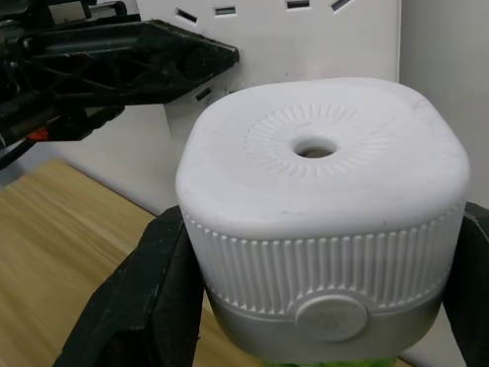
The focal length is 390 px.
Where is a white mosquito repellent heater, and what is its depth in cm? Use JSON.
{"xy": [320, 187], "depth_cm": 6.6}
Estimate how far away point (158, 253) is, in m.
0.074
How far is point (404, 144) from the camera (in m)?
0.075
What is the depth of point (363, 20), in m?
0.131
